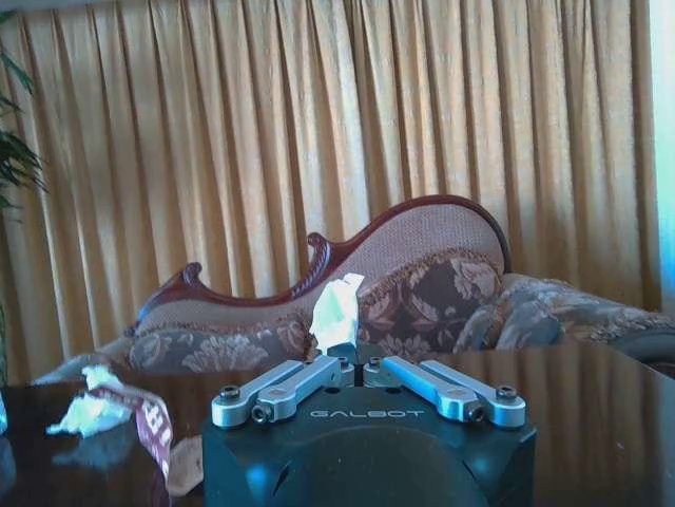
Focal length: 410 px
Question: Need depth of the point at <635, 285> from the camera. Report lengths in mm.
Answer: 2216 mm

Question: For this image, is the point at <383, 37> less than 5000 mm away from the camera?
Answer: yes

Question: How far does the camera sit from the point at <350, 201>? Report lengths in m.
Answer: 2.252 m

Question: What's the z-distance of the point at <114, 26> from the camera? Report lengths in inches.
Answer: 89.6 in

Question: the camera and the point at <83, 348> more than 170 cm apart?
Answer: yes

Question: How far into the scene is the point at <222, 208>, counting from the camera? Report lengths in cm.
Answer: 234.6 cm

